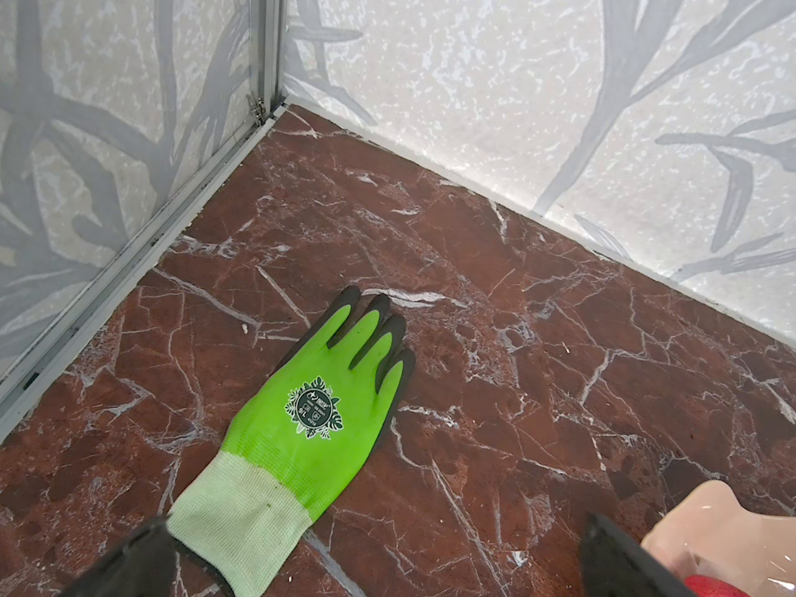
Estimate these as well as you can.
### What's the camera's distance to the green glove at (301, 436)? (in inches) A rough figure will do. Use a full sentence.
The green glove at (301, 436) has a depth from the camera of 12 inches.

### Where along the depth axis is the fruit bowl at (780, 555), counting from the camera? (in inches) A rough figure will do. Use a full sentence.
The distance from the camera to the fruit bowl at (780, 555) is 13 inches.

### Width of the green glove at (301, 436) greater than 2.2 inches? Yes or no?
yes

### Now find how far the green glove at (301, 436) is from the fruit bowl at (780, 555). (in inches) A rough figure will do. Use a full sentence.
The distance of the fruit bowl at (780, 555) from the green glove at (301, 436) is about 15 inches.

